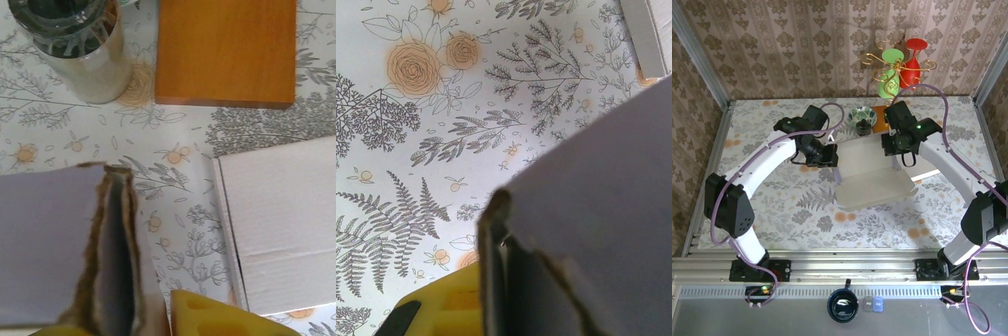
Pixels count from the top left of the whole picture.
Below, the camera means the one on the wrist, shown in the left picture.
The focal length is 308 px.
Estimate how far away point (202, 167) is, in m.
0.276
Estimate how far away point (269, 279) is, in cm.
23.7
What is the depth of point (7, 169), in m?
0.284
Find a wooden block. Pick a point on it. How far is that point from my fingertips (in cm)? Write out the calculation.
Where the fingertips would meet: pixel (160, 305), depth ≈ 9.3 cm
Wooden block: pixel (225, 51), depth ≈ 26.4 cm
Forward = object depth - fingertip depth = 26.4 - 9.3 = 17.1 cm
Right of the fingertips ≈ 5.8 cm
Down from the fingertips ≈ -15.4 cm
Distance = √(forward² + right² + down²) = √(17.1² + 5.8² + (-15.4)²) = 23.7 cm
